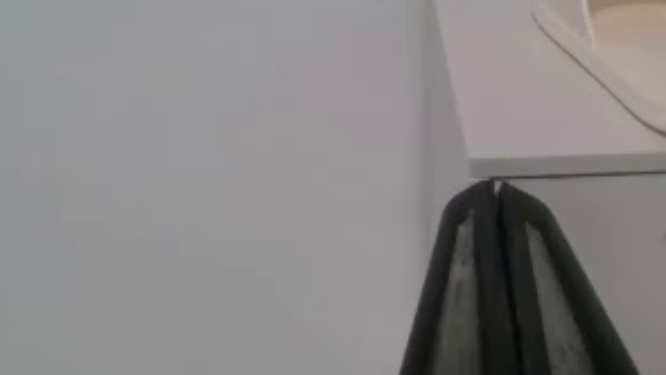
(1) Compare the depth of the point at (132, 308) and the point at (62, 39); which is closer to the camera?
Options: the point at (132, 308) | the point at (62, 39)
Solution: the point at (62, 39)
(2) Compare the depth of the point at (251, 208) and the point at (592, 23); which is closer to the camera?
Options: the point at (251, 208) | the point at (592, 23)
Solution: the point at (592, 23)
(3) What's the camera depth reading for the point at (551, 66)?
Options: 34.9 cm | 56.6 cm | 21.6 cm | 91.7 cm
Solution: 34.9 cm
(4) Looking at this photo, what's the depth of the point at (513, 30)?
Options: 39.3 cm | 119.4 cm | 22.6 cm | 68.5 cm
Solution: 39.3 cm
